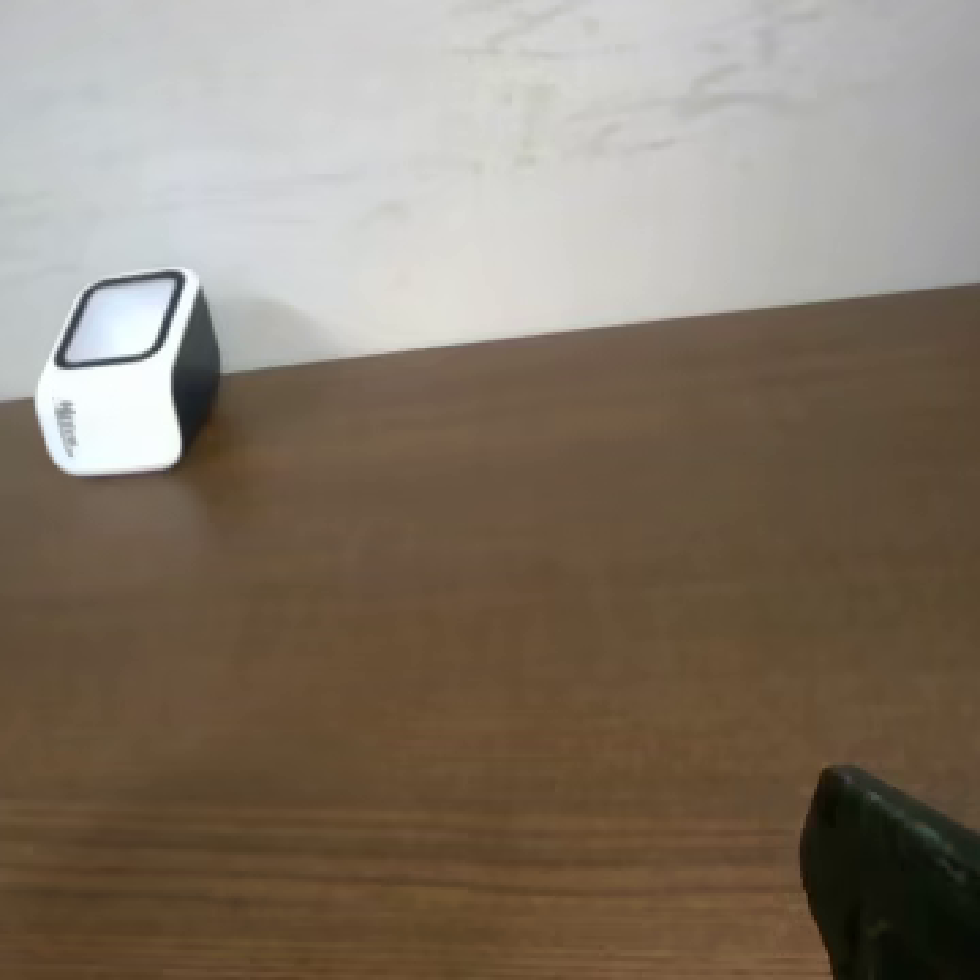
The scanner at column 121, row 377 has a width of 11.2 cm.
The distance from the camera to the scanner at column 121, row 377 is 51.8 cm.
